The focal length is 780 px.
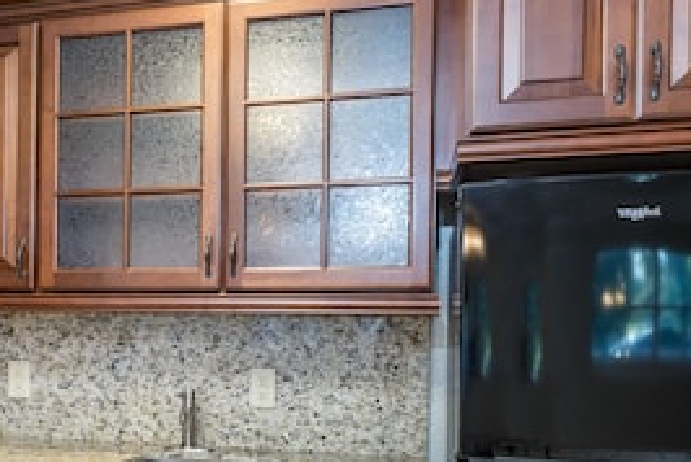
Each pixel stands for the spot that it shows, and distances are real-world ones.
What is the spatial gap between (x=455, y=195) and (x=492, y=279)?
0.41 metres

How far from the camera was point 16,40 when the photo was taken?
2.34 m

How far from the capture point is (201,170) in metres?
2.26

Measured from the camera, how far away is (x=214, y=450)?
2.41 metres

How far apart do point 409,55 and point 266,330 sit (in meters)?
0.91

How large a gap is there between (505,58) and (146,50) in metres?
1.05

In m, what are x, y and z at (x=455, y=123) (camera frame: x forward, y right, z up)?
(2.04, 0.25, 0.25)

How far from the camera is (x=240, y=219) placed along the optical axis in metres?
2.23

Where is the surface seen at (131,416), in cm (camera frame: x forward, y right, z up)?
(249, -72, -62)

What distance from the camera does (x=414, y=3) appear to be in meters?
2.27

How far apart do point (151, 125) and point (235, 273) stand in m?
0.52

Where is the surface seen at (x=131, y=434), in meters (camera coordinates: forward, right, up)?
(2.48, -0.72, -0.69)

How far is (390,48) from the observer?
2274mm

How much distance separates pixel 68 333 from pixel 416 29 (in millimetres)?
1452

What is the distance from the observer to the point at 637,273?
171 cm

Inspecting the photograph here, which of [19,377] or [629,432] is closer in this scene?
[629,432]

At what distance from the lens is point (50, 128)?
91.1 inches

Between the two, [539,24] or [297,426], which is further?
[297,426]

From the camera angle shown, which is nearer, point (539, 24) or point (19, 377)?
point (539, 24)

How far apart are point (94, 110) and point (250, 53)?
49cm

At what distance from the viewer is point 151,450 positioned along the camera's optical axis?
2415 mm
